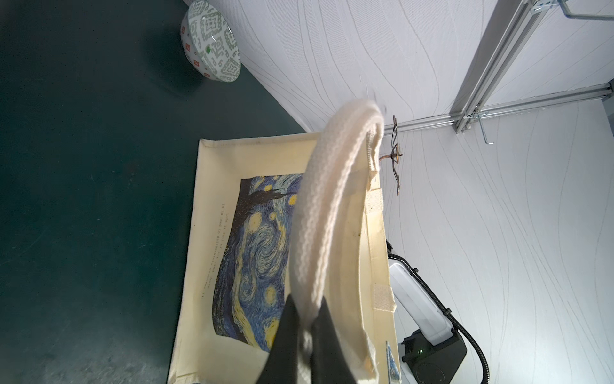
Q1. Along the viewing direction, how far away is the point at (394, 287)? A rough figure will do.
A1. 42 centimetres

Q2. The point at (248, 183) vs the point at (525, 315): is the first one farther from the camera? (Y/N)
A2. N

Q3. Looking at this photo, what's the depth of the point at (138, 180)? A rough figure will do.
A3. 29 centimetres

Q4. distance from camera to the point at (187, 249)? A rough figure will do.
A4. 34 centimetres

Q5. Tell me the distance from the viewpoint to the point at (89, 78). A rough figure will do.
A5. 25 centimetres

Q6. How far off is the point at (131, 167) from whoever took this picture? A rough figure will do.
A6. 28 centimetres

